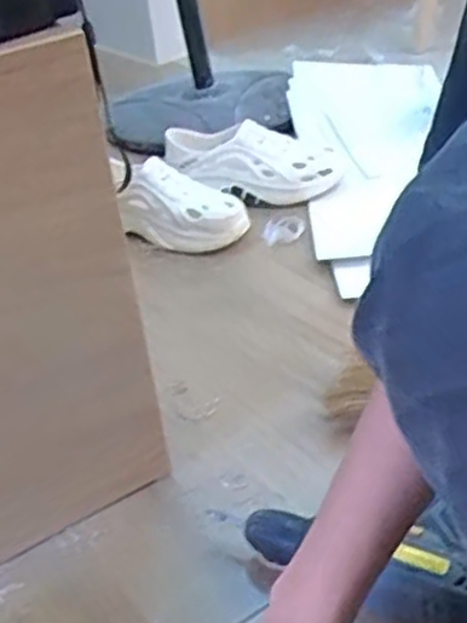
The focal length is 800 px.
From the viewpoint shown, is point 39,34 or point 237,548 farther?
point 237,548

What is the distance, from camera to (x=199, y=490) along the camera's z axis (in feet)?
2.248

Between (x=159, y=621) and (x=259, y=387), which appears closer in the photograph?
(x=159, y=621)

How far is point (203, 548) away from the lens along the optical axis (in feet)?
2.074

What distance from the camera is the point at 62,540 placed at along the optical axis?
651 mm

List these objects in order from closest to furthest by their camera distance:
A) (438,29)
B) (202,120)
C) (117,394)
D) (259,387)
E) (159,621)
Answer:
(159,621) < (117,394) < (259,387) < (202,120) < (438,29)

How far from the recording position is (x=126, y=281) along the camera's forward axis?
0.599 meters

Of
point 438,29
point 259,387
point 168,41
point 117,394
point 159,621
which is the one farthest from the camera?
point 168,41

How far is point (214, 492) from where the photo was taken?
682 mm

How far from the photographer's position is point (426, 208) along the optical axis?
0.214 m

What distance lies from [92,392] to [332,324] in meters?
0.348

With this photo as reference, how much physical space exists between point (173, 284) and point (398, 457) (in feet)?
1.920

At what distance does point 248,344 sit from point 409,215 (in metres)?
0.665

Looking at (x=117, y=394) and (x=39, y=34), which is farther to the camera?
(x=117, y=394)

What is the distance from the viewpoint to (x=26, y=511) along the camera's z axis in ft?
2.053

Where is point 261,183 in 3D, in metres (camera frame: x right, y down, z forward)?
(0.040, -0.179, 1.144)

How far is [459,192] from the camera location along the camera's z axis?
0.684 ft

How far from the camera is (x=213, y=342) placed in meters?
0.883

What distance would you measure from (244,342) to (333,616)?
18.77 inches

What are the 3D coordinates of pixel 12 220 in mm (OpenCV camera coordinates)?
(-145, -59, 529)

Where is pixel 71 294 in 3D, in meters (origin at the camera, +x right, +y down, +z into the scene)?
(-0.117, -0.012, 0.580)

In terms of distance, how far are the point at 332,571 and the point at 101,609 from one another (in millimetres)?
239

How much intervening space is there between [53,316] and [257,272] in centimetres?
46.0
